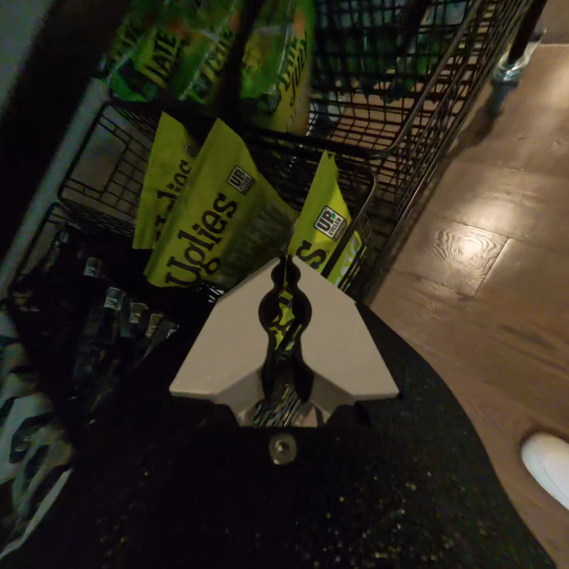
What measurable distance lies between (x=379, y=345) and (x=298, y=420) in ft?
2.016

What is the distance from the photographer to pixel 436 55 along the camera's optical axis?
9.53 inches

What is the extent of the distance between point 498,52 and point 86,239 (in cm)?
50.2

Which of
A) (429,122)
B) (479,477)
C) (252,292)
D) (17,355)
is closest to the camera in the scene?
(479,477)

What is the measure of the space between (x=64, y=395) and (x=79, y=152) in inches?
12.87

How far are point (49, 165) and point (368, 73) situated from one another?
33.1 cm

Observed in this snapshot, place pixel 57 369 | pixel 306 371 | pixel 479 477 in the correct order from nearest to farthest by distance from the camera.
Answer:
pixel 479 477 < pixel 306 371 < pixel 57 369

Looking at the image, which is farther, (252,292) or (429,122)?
(429,122)

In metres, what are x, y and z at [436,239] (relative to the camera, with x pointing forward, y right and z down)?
(0.637, 0.405, -0.121)

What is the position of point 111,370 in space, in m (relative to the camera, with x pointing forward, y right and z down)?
(0.220, -0.159, 0.080)

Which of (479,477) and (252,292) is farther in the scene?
(252,292)

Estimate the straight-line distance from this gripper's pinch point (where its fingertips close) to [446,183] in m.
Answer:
0.716

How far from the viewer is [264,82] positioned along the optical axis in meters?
0.194

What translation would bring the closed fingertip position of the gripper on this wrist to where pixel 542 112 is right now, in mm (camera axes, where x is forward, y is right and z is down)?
(439, 639, -412)

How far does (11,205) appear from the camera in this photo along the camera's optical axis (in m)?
0.094

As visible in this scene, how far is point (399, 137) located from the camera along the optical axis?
0.475ft

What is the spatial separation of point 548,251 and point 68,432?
88.1 cm

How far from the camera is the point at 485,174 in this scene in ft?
2.023

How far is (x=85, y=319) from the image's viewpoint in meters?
0.254

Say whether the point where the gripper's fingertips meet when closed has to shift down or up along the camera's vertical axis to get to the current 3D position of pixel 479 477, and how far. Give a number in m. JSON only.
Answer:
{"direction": "down", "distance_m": 0.054}

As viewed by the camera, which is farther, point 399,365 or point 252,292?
point 252,292

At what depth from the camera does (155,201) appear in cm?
20.9

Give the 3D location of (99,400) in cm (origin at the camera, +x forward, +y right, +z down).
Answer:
(21.9, -17.0, 10.6)

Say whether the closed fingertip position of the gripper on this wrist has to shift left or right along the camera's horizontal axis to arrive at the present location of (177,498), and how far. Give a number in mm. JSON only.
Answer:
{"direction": "left", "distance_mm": 19}

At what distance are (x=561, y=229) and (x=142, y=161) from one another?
0.872m

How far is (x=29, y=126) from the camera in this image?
0.066m

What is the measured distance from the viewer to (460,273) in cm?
60.0
